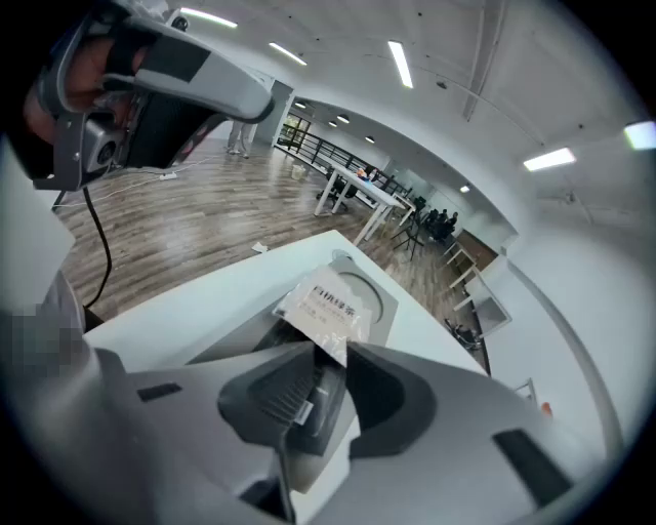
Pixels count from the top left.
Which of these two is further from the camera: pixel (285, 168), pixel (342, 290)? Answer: Pixel (285, 168)
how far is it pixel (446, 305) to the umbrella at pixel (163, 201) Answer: No umbrella in this image
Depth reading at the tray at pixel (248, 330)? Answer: About 102 millimeters
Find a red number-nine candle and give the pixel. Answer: Can't see any red number-nine candle
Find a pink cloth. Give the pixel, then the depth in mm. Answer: Not in the image
